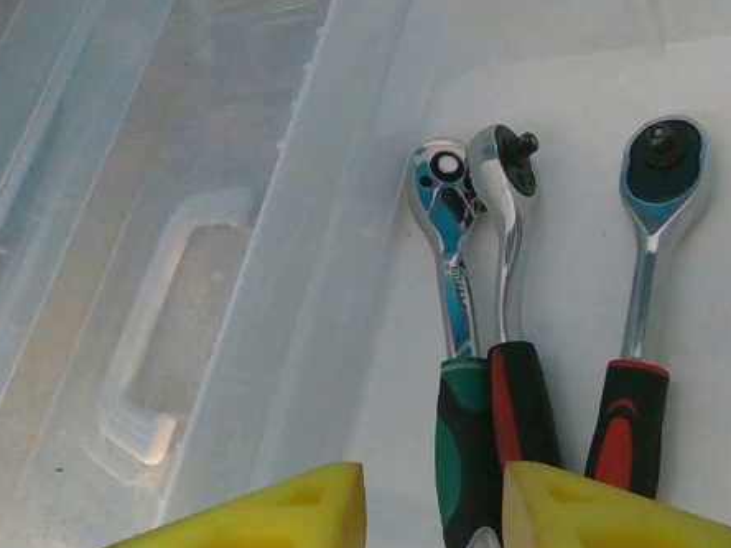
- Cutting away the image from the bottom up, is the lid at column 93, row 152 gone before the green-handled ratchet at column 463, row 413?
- no
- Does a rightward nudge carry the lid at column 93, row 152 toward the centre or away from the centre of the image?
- toward the centre
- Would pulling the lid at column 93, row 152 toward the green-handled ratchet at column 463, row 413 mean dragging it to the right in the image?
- yes
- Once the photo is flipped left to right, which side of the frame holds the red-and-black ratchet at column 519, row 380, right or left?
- left
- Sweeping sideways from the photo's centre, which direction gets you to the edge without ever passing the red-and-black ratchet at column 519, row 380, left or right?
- left
